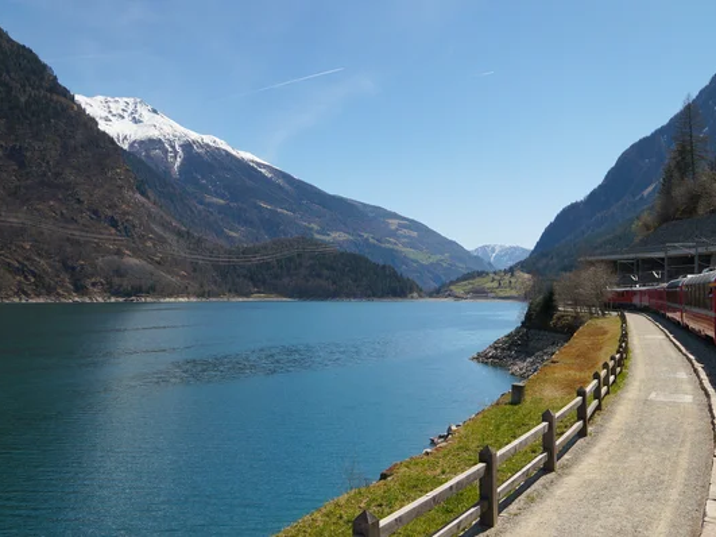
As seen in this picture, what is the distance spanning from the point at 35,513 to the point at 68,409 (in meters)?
24.9

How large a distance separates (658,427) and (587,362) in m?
22.2

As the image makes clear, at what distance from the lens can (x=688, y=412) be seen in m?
23.6

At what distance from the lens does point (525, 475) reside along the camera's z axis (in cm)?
1525

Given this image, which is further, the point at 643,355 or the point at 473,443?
the point at 643,355

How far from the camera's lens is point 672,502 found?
45.6 feet

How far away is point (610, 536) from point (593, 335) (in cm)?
5162

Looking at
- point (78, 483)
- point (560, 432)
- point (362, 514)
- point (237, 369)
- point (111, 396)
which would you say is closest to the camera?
point (362, 514)

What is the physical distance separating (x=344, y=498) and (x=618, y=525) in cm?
955

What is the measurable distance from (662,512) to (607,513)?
3.90 ft

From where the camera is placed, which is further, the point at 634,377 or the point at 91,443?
the point at 91,443

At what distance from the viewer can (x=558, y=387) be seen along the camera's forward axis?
33.3 meters

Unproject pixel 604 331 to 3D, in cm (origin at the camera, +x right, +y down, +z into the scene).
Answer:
(2578, 656, 6243)

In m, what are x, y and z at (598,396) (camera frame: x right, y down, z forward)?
(9.62, 5.11, 23.94)

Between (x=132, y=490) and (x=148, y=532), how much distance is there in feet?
18.8

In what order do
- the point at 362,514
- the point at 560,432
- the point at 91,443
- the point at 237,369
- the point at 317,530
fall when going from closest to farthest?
the point at 362,514 < the point at 317,530 < the point at 560,432 < the point at 91,443 < the point at 237,369

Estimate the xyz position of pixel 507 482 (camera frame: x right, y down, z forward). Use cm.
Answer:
(360, 515, 1433)

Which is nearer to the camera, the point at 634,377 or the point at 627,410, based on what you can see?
the point at 627,410

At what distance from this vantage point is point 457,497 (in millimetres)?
16800

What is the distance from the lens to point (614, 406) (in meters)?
25.1

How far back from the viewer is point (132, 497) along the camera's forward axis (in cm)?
2938

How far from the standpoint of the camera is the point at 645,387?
95.5ft

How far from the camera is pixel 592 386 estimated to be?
22.7 meters
